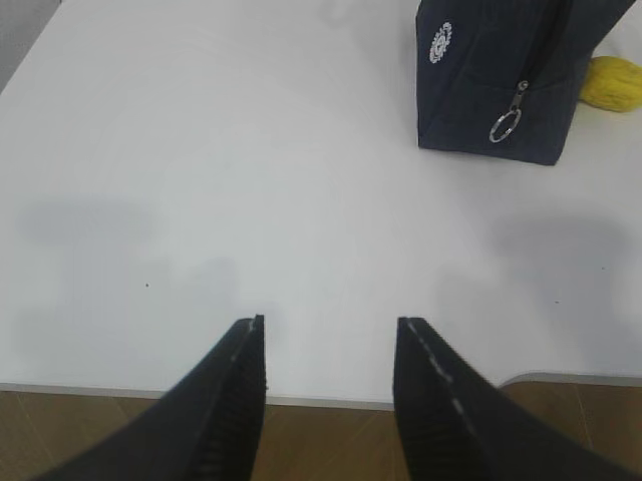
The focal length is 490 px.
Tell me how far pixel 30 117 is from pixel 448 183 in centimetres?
38.1

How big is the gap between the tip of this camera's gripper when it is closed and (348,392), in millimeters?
217

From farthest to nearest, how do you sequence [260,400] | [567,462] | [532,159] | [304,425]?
[532,159] > [304,425] > [260,400] > [567,462]

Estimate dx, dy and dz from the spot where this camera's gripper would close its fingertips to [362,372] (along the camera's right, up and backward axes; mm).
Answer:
(25, -64, -211)

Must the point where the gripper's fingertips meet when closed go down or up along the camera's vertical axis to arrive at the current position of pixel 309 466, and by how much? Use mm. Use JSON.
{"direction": "down", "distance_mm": 112}

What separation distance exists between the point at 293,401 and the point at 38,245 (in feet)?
0.749

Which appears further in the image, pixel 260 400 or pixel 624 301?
pixel 624 301

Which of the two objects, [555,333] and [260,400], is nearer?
[260,400]

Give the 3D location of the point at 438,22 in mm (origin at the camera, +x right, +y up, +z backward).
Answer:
(105, 180, -443)

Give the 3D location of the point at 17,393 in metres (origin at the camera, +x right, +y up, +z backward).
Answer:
(-0.195, -0.109, -0.319)

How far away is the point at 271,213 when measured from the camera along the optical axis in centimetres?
40.1

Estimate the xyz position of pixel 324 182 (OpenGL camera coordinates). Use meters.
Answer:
(0.003, 0.035, -0.421)

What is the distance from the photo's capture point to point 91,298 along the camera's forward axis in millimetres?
356

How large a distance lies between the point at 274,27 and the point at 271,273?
304 mm

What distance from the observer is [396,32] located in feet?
1.772

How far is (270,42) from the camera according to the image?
0.526 m

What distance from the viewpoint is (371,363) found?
0.335 m

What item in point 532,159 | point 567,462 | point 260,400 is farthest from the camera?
point 532,159

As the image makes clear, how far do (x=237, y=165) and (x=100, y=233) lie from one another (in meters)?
0.122

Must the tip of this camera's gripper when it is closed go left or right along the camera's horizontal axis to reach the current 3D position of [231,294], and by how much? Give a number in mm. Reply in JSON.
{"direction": "left", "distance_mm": 69}

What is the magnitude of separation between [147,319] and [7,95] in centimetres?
28.4

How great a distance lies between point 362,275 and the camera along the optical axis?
14.65 inches

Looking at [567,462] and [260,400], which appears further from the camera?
[260,400]

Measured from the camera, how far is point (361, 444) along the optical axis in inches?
12.16

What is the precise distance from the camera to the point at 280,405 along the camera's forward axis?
31.8 cm

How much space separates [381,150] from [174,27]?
0.275 m

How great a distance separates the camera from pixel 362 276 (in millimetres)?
372
